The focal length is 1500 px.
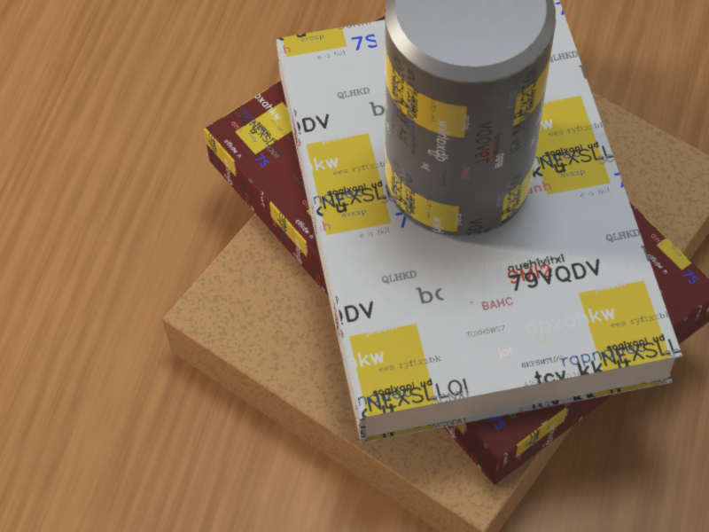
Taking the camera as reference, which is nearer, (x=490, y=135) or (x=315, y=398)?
(x=490, y=135)

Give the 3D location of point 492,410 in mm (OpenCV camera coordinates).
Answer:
(60, 63, 651)

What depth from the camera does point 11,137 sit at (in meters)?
0.810

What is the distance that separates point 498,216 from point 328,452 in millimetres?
144

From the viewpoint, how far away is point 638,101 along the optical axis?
814 mm

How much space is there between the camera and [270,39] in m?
0.840

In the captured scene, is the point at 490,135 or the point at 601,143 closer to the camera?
the point at 490,135

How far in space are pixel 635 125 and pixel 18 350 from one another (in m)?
0.332

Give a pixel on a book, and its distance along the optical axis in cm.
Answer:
(483, 294), 65.2 cm

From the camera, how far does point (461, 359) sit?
636 mm

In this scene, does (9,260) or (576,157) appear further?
(9,260)

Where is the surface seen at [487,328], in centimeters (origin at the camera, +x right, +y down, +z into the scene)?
(5.7, 2.7, 64.4)

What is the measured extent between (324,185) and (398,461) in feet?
0.423

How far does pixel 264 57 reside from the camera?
2.737 feet

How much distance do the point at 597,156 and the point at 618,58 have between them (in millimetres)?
161

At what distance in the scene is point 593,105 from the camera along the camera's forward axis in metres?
0.700

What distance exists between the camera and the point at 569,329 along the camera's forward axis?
64.3 centimetres

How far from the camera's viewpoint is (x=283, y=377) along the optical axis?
0.697 metres
